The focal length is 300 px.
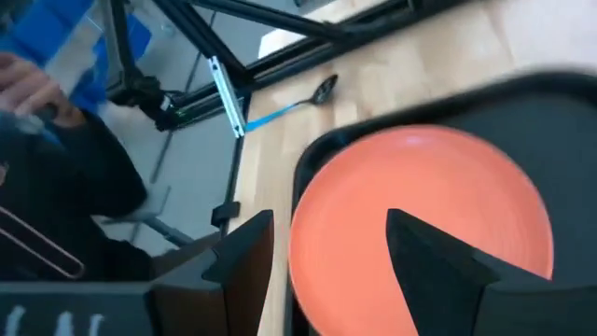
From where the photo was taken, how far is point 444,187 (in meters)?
0.317

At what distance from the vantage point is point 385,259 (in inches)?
12.17

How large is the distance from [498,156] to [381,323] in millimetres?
194

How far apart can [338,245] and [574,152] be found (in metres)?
0.246

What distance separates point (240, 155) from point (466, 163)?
35.9cm

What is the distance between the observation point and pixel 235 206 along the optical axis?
1.541 ft

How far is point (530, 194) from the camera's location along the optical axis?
0.865 feet

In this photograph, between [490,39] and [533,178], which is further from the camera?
[490,39]

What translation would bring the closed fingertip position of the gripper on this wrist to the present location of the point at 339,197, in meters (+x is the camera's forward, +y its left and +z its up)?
(0.264, -0.038, -0.017)

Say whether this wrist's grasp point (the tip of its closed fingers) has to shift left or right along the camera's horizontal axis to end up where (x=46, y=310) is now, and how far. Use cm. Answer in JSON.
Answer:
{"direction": "left", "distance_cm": 4.1}

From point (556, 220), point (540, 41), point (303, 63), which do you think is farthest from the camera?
point (303, 63)

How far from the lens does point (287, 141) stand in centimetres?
49.0

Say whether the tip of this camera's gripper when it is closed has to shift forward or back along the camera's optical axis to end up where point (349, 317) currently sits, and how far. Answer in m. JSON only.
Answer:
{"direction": "forward", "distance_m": 0.184}

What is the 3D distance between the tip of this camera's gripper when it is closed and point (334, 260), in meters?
0.241

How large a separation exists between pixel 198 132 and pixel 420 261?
2.091 ft

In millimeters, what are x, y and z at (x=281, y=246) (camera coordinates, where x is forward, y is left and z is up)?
(394, 24, -102)

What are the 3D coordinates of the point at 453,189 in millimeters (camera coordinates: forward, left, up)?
(309, -159, -22)

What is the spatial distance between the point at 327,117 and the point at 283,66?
0.172m

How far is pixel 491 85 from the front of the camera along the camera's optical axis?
345mm

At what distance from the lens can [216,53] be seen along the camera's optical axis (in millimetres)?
537

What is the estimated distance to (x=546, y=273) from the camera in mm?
235

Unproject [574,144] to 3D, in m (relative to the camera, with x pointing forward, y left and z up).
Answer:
(0.286, -0.263, 0.024)

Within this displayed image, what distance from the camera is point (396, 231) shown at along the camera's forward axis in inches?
3.73

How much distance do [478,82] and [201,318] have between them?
41.9 cm

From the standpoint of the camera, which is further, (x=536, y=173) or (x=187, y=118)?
(x=187, y=118)

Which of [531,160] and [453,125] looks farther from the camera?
[453,125]

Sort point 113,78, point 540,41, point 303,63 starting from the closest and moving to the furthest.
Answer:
point 540,41
point 303,63
point 113,78
